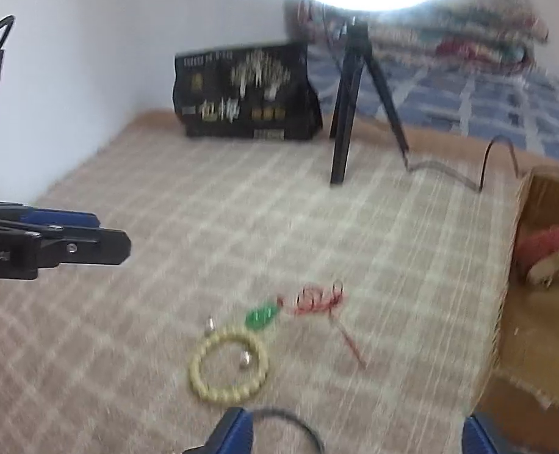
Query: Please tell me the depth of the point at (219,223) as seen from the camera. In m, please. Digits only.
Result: 0.400
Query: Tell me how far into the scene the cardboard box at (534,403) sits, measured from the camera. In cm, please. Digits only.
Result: 13.7
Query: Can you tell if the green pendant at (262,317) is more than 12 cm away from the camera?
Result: Yes.
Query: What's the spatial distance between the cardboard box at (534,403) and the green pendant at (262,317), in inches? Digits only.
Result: 7.9
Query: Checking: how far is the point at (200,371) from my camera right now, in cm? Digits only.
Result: 25.2
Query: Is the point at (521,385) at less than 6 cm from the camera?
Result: No.
